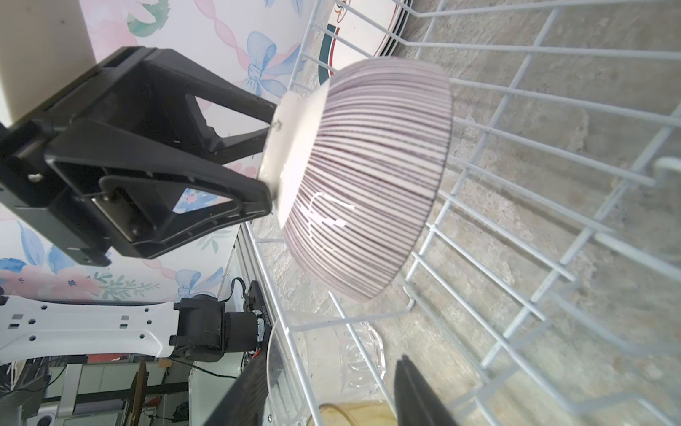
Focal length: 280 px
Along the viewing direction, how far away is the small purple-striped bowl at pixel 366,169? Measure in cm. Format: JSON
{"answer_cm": 9.4}
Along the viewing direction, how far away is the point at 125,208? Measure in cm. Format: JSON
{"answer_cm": 12.5}
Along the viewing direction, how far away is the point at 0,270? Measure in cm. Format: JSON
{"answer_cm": 54.9}
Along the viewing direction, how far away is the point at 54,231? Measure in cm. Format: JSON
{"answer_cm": 11.8}
